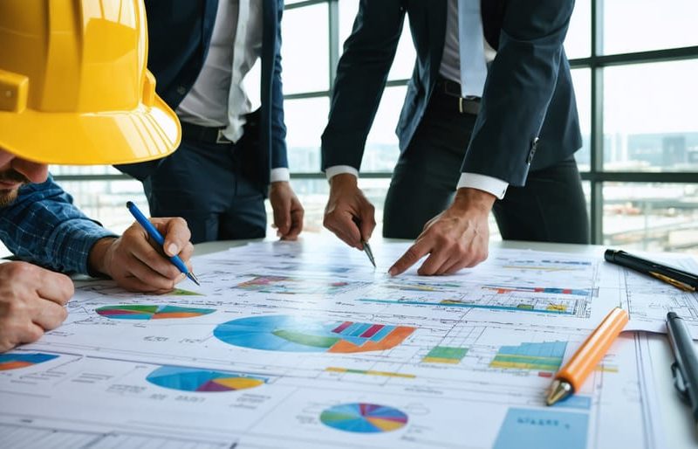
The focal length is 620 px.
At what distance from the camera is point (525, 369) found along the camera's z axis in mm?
668

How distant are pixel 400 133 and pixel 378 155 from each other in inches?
139

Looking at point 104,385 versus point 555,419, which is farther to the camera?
point 104,385

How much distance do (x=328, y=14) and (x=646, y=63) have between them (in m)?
2.68

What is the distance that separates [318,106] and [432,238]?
4.70 m

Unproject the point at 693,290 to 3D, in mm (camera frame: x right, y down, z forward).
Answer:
(584, 112, 1060)

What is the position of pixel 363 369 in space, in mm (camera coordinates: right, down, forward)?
(16, 156, 675)

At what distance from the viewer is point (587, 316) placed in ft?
2.93

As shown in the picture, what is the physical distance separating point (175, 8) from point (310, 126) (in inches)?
163

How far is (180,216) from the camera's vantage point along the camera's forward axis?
1.93m

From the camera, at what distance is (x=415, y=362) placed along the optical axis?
694 mm

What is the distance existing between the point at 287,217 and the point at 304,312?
0.98 metres

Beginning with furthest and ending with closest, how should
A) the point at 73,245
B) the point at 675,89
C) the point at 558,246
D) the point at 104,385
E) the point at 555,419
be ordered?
the point at 675,89
the point at 558,246
the point at 73,245
the point at 104,385
the point at 555,419

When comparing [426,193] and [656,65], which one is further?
[656,65]

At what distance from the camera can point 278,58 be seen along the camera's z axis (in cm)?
219

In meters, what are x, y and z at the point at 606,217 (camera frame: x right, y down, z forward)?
(1.90, -0.05, 4.62)

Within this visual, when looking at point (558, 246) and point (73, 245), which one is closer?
point (73, 245)

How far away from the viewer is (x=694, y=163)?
430 cm

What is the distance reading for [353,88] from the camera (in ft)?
6.28

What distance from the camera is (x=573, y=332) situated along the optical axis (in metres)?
0.81

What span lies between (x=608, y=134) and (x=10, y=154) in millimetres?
4494

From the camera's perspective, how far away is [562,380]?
0.59 m

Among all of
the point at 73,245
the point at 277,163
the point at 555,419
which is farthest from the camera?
the point at 277,163
